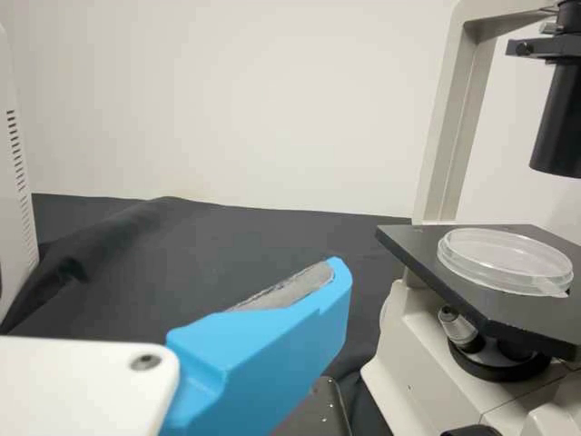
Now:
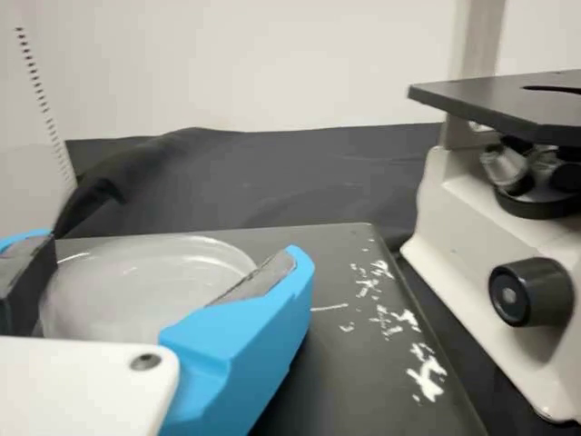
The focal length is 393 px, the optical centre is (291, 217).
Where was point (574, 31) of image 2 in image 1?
[526, 153]
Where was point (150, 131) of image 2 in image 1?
[123, 193]
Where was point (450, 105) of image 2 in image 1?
[412, 264]
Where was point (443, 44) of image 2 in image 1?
[410, 150]
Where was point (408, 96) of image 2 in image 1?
[376, 237]
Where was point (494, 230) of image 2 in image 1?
[446, 382]
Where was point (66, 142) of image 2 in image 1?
[33, 197]
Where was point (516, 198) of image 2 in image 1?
[468, 356]
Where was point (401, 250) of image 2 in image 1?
[361, 371]
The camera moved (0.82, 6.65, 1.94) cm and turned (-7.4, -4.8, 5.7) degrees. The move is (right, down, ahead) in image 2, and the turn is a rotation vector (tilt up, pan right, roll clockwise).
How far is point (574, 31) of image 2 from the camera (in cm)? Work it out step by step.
Same point in image 1: (526, 153)
Lens distortion: small
Without the rotation = (526, 153) rotated by (7.4, 4.8, -5.7) degrees = (572, 67)
Disparity in y = 67 - 31 = 36 px
Pixels from centre = 67 - 217 = -150 px
Depth = (focal length * move down - pixels from centre * move ahead) / disparity = (393 * 6.65 - (-150) * 1.94) / 36 = (2613.45 - (-291)) / 36 = 2904.45 / 36 = 80.7 cm
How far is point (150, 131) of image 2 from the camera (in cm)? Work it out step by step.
Same point in image 1: (123, 193)
Lens distortion: small
Without the rotation = (123, 193) rotated by (7.4, 4.8, -5.7) degrees = (155, 158)
Disparity in y = 158 - 131 = 27 px
Pixels from centre = 158 - 217 = -59 px
Depth = (focal length * move down - pixels from centre * move ahead) / disparity = (393 * 6.65 - (-59) * 1.94) / 27 = (2613.45 - (-114.46)) / 27 = 2727.91 / 27 = 101.0 cm
